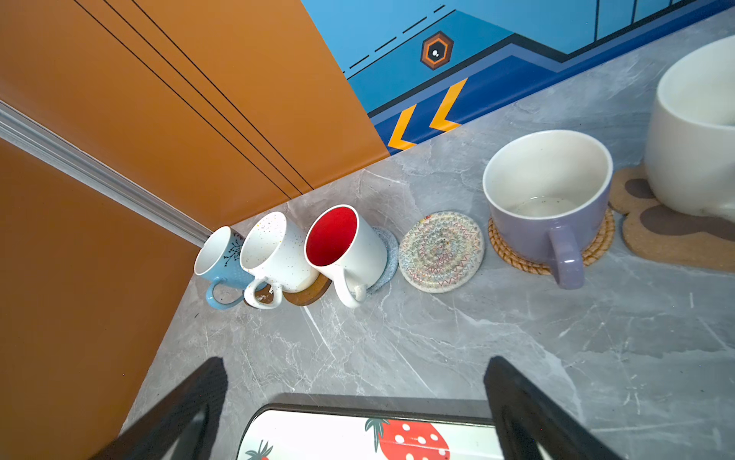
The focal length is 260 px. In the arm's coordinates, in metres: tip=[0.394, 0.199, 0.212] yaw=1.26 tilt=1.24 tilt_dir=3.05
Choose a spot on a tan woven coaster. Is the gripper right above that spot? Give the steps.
Tan woven coaster: at (598, 248)
Spot straight below the gripper: (475, 418)
Offset right in the image ≈ 0.141 m
Offset up in the image ≈ 0.113 m
Image right, in the arm's axes = (cos(yaw), sin(yaw)) = (cos(1.26), sin(1.26)) = (0.306, 0.952)
Image up, in the arm's axes = (-sin(yaw), cos(yaw)) = (-0.952, 0.306)
Move = offset right * image right + offset up * image up = 0.141 * (0.306, 0.952) + 0.113 * (-0.952, 0.306) = (-0.064, 0.169) m
Target = tip + move = (0.394, 0.199) + (-0.064, 0.169) = (0.330, 0.368) m
Length of the move = sqrt((-0.064)^2 + 0.169^2) = 0.181 m
Lined up (within 0.02 m)? 0.181 >= 0.02, so no
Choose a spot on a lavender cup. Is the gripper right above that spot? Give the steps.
Lavender cup: at (547, 176)
Spot straight below the gripper: (475, 418)
Offset right in the image ≈ 0.128 m
Offset up in the image ≈ 0.170 m
Image right, in the arm's axes = (cos(yaw), sin(yaw)) = (cos(1.26), sin(1.26)) = (0.306, 0.952)
Image up, in the arm's axes = (-sin(yaw), cos(yaw)) = (-0.952, 0.306)
Move = offset right * image right + offset up * image up = 0.128 * (0.306, 0.952) + 0.170 * (-0.952, 0.306) = (-0.123, 0.174) m
Target = tip + move = (0.394, 0.199) + (-0.123, 0.174) = (0.271, 0.373) m
Length of the move = sqrt((-0.123)^2 + 0.174^2) = 0.213 m
Lined up (within 0.02 m)? 0.213 >= 0.02, so no
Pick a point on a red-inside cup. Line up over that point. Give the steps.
Red-inside cup: at (333, 232)
Spot straight below the gripper: (475, 418)
Offset right in the image ≈ -0.119 m
Offset up in the image ≈ 0.199 m
Image right, in the arm's axes = (cos(yaw), sin(yaw)) = (cos(1.26), sin(1.26)) = (0.306, 0.952)
Image up, in the arm's axes = (-sin(yaw), cos(yaw)) = (-0.952, 0.306)
Move = offset right * image right + offset up * image up = -0.119 * (0.306, 0.952) + 0.199 * (-0.952, 0.306) = (-0.226, -0.052) m
Target = tip + move = (0.394, 0.199) + (-0.226, -0.052) = (0.168, 0.147) m
Length of the move = sqrt((-0.226)^2 + (-0.052)^2) = 0.232 m
Lined up already (within 0.02 m)? 0.232 >= 0.02, so no
